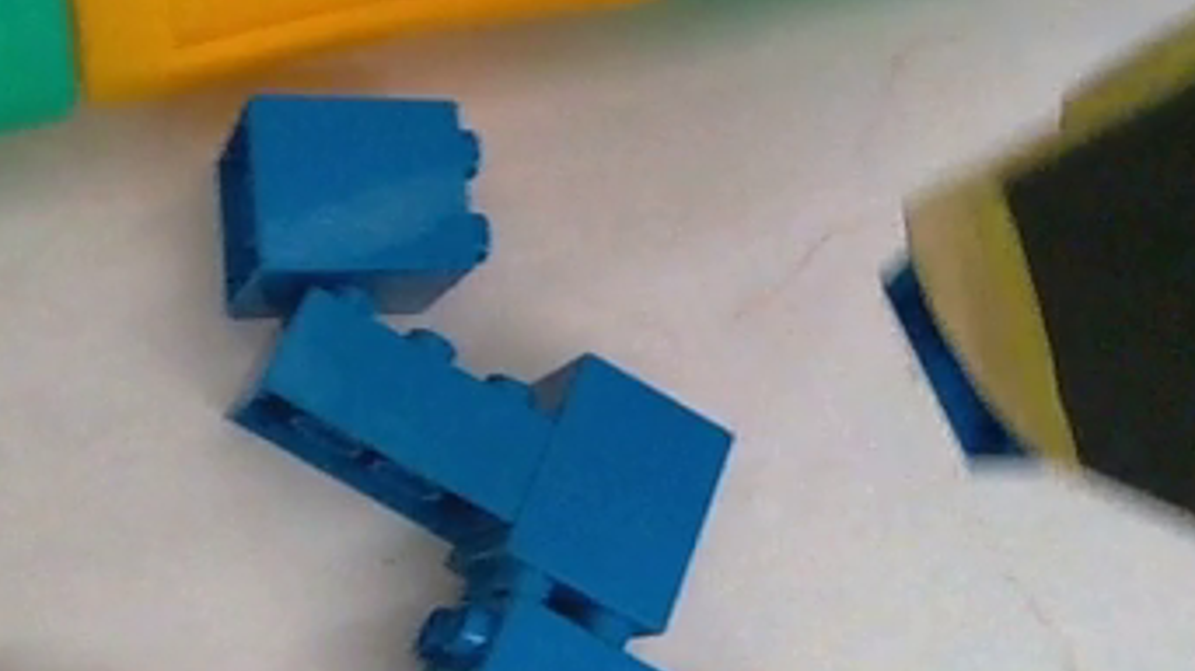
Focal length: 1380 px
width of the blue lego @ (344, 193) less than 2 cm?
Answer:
Nope
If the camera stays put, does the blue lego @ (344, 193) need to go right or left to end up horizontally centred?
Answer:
Right
